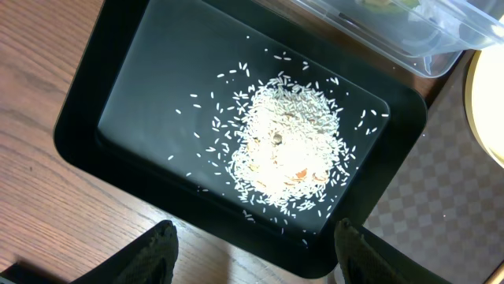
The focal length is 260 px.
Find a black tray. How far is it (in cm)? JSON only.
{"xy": [121, 130], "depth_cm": 25.1}
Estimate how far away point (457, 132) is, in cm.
24.4
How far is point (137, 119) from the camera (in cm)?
24.8
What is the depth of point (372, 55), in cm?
23.4
